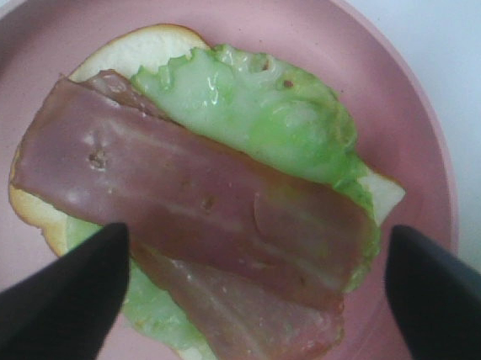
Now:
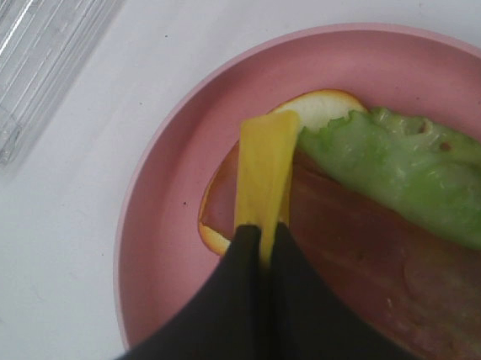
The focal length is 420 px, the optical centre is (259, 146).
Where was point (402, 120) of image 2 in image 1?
[246, 58]
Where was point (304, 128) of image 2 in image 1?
[141, 67]
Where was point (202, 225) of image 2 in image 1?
[13, 189]
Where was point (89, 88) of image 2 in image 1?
out of view
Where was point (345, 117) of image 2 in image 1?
[187, 55]
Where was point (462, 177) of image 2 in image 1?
[305, 112]
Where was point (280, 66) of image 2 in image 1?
[108, 0]
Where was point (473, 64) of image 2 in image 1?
[309, 1]
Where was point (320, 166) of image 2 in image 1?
[161, 110]
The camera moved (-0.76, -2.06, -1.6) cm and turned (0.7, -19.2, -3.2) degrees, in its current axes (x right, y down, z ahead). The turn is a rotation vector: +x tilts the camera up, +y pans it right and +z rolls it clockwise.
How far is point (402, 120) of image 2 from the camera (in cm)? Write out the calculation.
Same point in image 1: (246, 58)
Lens distortion: small
Corrected for the turn = (246, 58) rotated by (-0.7, 19.2, 3.2) degrees = (396, 63)
Disparity in y = 63 - 120 = -57 px
Pixels from centre = 63 - 146 = -83 px
Depth = (focal length · move down - pixels from centre · move ahead) / disparity = (420 · (-2.06) - (-83) · (-1.6)) / (-57) = (-865.2 - 132.8) / (-57) = -998 / (-57) = 17.5 cm
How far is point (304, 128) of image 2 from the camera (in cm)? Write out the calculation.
Same point in image 1: (141, 67)
Lens distortion: small
Corrected for the turn = (141, 67) rotated by (-0.7, 19.2, 3.2) degrees = (289, 73)
Disparity in y = 73 - 128 = -55 px
Pixels from centre = 73 - 146 = -73 px
Depth = (focal length · move down - pixels from centre · move ahead) / disparity = (420 · (-2.06) - (-73) · (-1.6)) / (-55) = (-865.2 - 116.8) / (-55) = -982 / (-55) = 17.9 cm
